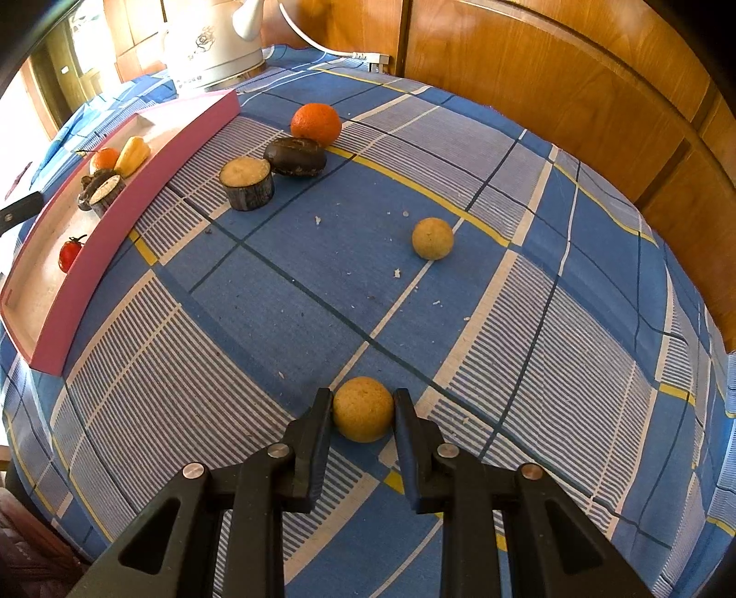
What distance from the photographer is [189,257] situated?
0.149m

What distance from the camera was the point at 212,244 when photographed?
0.506 feet

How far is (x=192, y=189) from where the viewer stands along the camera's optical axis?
0.173m

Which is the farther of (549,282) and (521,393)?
(549,282)

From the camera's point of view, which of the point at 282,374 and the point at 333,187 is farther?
the point at 333,187

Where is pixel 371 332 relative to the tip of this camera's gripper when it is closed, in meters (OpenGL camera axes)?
(0.004, 0.031, -0.009)

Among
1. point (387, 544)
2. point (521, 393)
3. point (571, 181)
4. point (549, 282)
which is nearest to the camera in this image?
point (387, 544)

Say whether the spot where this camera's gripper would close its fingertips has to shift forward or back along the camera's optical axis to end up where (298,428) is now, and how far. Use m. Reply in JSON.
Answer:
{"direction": "back", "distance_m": 0.036}

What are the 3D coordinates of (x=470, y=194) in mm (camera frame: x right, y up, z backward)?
(79, 93, -182)

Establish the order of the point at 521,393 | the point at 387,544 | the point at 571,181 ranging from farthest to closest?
the point at 571,181
the point at 521,393
the point at 387,544

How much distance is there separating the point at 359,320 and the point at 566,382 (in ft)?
0.415

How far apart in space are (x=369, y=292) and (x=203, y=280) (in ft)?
0.314

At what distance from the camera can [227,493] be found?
0.205 ft

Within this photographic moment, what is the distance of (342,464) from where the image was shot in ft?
0.369

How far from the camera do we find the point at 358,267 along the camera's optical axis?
152 mm

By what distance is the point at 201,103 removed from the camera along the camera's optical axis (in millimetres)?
197

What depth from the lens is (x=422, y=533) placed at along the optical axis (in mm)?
99

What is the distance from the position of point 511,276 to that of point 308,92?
290 millimetres

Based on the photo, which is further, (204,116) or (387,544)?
(204,116)

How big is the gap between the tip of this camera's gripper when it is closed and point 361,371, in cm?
1.3

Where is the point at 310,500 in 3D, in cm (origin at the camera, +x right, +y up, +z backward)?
(-1.4, -4.8, -6.4)

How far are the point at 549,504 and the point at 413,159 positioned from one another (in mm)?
224

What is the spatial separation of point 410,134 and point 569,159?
19.6cm

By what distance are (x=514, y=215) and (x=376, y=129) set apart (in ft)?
0.456

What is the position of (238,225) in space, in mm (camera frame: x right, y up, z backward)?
(-79, 61, -161)

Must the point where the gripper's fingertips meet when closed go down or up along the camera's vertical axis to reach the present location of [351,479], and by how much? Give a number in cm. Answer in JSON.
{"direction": "down", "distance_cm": 3.3}

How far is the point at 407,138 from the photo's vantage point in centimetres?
20.7
